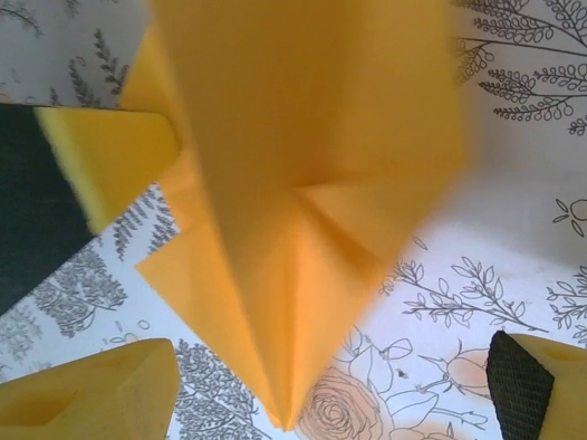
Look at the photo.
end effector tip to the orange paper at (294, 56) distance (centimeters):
8.2
